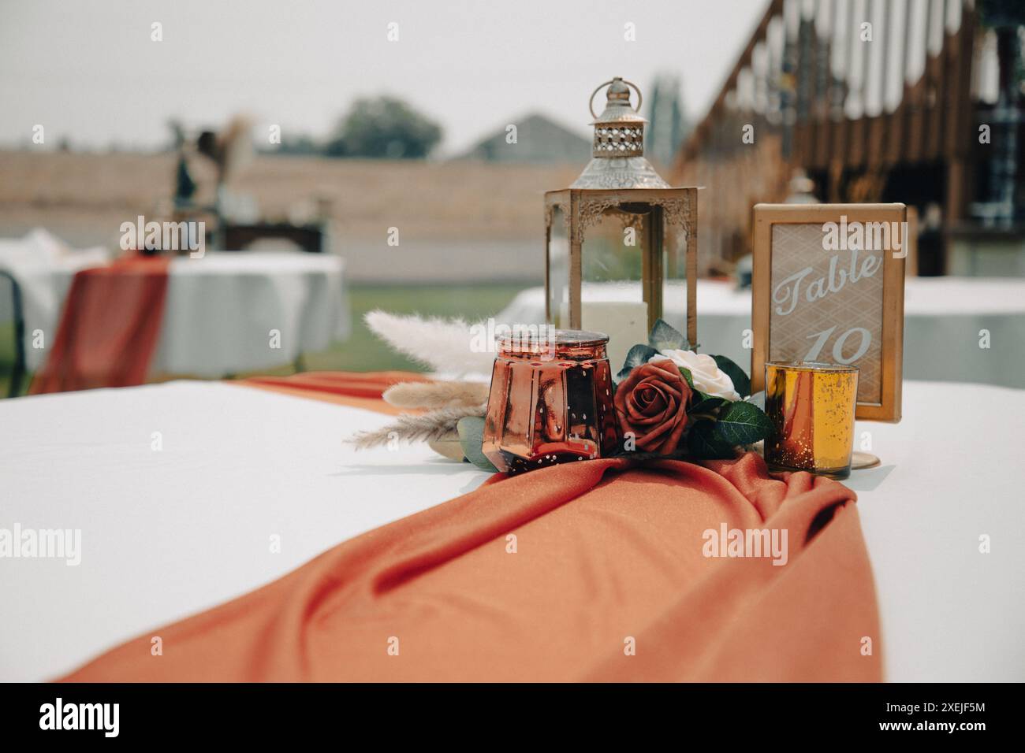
(1) Is the metal lantern near (x=620, y=238)'s width bigger than 20 centimetres?
Solution: no
(2) Is the table number sign near (x=831, y=294)'s width bigger than 10 centimetres?
Solution: yes
(3) Is the copper mercury glass jar near (x=549, y=401)'s width bigger than 8 centimetres?
Solution: yes
(4) dist the table number sign near (x=831, y=294) to the metal lantern near (x=620, y=238)?
Solution: roughly 18.1 centimetres
(5) Give me the longest visible dimension of the table number sign near (x=831, y=294).
Solution: I make the table number sign near (x=831, y=294) about 18.7 centimetres.
